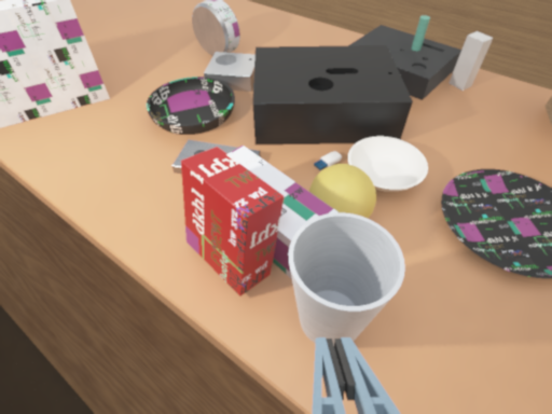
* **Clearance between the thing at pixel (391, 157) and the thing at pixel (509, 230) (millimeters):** 26 mm
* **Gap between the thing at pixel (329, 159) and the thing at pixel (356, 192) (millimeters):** 44 mm
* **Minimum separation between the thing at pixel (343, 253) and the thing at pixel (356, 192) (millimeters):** 49 mm
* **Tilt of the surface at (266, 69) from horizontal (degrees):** 0 degrees
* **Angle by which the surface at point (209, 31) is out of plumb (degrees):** 0 degrees
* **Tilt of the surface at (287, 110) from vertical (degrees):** 0 degrees
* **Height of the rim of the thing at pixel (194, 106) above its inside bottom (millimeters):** 17 mm
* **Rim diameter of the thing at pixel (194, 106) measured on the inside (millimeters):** 114 mm
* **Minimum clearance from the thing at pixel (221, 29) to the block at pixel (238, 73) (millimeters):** 11 mm
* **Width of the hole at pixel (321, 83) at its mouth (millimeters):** 32 mm
